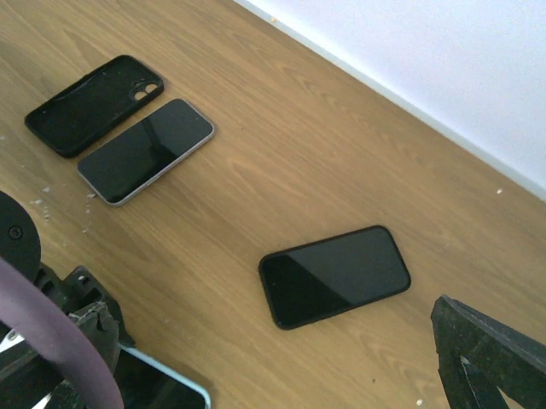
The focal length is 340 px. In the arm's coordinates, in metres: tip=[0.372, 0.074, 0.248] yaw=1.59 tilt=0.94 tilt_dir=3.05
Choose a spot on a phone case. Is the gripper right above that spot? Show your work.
Phone case: pixel (84, 111)
Going straight down, the gripper lands at: (237, 357)
Gap right in the image ≈ -0.191 m
Gap up in the image ≈ 0.261 m
Image right, in the arm's axes = (cos(yaw), sin(yaw)) = (cos(1.59), sin(1.59)) = (-0.019, 1.000)
Image up, in the arm's axes = (-sin(yaw), cos(yaw)) = (-1.000, -0.019)
Move = gap right × image right + gap up × image up = -0.191 × (-0.019, 1.000) + 0.261 × (-1.000, -0.019) = (-0.257, -0.196) m
Goal = tip + move = (0.372, 0.074) + (-0.257, -0.196) = (0.115, -0.122) m
Length of the move = √((-0.257)² + (-0.196)²) = 0.323 m
Lined up (within 0.02 m)? 0.323 ≥ 0.02, so no
